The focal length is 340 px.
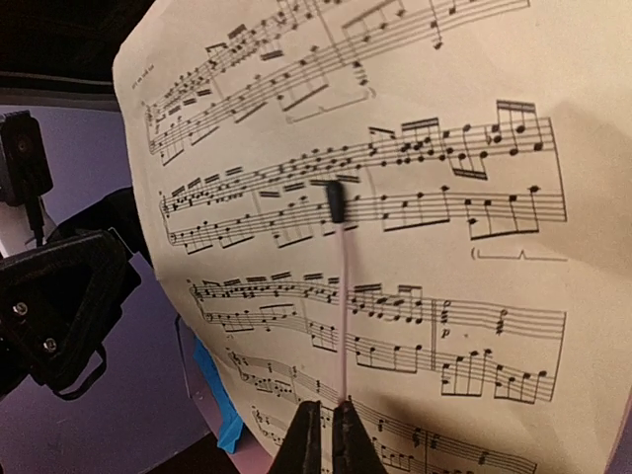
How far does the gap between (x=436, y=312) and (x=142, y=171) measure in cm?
15.7

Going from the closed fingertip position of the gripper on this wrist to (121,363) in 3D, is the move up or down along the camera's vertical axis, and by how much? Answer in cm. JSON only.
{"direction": "down", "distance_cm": 27.2}

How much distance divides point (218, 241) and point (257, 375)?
68 mm

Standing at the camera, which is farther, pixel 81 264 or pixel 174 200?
pixel 174 200

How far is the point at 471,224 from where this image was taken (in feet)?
0.225

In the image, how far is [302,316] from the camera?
0.116 metres

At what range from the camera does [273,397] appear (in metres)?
0.149

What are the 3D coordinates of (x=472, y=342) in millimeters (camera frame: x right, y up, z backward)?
(37, -26, -72)

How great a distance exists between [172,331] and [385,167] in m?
0.930

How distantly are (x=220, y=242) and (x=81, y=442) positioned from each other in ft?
2.795

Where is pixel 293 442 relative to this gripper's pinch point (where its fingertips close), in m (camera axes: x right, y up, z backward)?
(-0.008, 0.006, 0.024)

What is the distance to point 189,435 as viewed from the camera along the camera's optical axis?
33.10 inches

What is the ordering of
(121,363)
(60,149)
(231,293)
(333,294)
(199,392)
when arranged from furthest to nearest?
(121,363)
(60,149)
(199,392)
(231,293)
(333,294)

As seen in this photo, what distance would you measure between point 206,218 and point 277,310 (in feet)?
0.159

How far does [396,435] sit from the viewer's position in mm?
98

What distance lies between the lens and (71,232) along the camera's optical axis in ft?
0.529

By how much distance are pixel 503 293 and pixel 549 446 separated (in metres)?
0.048

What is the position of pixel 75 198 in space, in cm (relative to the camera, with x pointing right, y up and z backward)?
(-56.6, 8.3, -62.8)

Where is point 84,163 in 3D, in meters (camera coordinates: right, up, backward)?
(-0.560, 0.169, -0.645)

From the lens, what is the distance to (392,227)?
8.5 centimetres

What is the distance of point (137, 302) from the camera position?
0.768m

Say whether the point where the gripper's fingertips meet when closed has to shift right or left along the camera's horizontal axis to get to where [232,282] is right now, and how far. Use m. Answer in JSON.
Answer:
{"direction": "left", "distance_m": 0.038}

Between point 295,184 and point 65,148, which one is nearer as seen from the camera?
point 295,184

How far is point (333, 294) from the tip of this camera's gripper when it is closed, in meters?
0.038

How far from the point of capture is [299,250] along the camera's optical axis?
0.360ft

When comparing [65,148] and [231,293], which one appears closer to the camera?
[231,293]

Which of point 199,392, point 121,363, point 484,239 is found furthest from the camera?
point 121,363
